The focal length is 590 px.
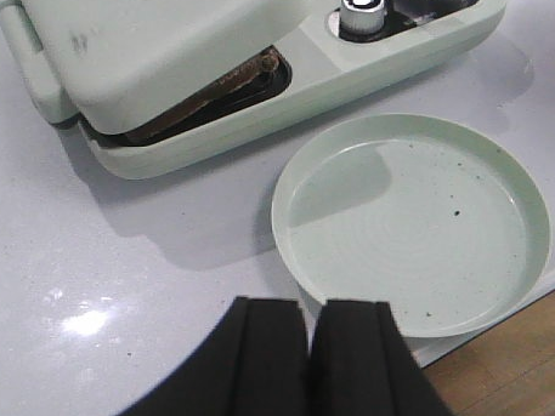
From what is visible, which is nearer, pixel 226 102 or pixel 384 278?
pixel 384 278

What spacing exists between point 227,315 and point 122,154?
11.74 inches

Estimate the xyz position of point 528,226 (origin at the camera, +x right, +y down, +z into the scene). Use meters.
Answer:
(0.170, 0.012, 0.394)

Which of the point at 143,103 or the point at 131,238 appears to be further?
the point at 131,238

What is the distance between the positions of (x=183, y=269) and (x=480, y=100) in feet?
0.910

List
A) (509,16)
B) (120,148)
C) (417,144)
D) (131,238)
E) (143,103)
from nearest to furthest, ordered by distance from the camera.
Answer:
(143,103) → (120,148) → (131,238) → (417,144) → (509,16)

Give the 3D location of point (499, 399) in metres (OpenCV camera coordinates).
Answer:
(0.415, 0.359, 1.097)

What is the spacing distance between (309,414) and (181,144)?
325 millimetres

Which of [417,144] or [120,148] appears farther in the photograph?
[417,144]

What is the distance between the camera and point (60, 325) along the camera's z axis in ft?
1.246

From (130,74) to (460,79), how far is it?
28.4 cm

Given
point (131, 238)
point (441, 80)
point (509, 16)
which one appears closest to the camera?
point (131, 238)

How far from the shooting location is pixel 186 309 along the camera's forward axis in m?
0.382

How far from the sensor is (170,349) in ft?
1.202

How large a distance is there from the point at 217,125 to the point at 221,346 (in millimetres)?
314

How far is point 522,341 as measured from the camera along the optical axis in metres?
1.164

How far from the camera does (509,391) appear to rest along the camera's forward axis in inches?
43.59

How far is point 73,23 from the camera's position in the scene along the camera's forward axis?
39.1 cm

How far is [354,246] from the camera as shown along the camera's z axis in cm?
39.7

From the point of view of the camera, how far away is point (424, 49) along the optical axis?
0.446 m

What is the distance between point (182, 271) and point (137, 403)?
32.2 centimetres

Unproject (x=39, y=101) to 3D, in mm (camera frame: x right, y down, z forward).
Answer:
(-148, -67, 383)

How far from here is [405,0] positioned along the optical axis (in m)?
0.467
